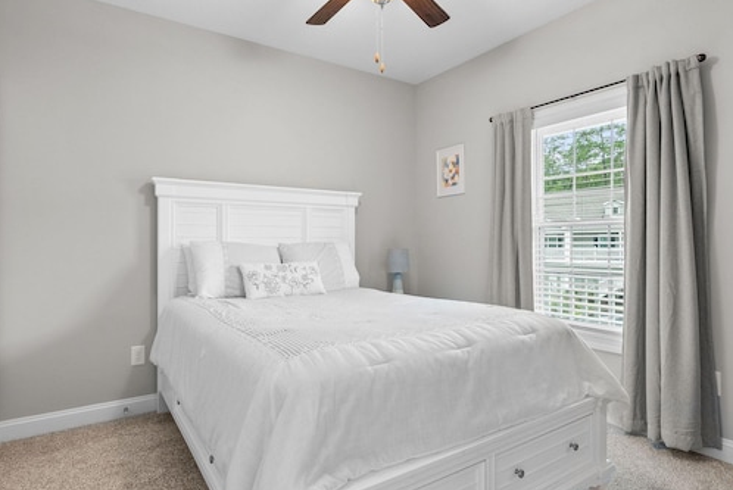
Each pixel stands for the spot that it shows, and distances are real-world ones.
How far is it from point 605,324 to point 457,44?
236cm

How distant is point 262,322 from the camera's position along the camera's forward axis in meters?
1.85

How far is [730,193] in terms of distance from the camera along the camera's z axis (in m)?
2.35

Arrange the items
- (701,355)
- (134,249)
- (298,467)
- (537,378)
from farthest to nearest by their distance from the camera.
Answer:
(134,249), (701,355), (537,378), (298,467)

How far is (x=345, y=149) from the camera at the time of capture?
389 cm

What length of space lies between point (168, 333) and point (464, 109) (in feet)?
9.68

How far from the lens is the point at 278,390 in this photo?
1219 millimetres

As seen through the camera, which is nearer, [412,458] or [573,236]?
[412,458]

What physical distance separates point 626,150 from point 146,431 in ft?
11.1

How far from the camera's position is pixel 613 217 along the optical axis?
289 centimetres

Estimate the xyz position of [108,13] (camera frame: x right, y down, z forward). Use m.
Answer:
(-1.71, -1.53, 2.82)

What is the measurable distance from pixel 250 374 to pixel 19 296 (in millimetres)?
2049

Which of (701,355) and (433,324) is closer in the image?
(433,324)

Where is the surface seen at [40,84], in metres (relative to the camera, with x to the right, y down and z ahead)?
(-2.00, -0.98, 2.58)

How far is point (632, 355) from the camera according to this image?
2.61 m

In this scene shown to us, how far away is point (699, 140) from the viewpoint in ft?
7.87

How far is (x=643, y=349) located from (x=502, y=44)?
7.99 ft

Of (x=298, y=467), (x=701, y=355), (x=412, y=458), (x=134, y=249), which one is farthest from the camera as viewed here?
(x=134, y=249)

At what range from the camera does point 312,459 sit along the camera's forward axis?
117 cm

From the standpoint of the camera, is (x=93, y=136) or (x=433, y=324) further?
(x=93, y=136)

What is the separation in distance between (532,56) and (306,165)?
191 centimetres

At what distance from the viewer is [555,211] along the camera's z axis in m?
3.23

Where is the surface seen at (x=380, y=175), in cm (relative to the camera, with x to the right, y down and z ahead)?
(12, -65, 412)
